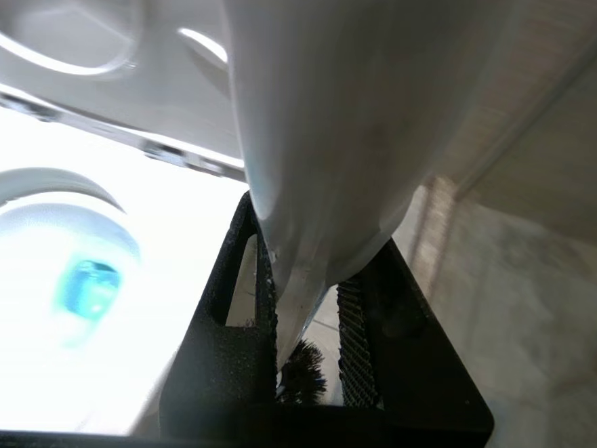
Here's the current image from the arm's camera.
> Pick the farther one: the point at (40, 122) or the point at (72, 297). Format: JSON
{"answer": "point at (72, 297)"}
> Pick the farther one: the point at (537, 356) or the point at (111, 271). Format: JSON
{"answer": "point at (537, 356)"}
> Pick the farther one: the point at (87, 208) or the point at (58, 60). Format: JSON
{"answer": "point at (87, 208)"}
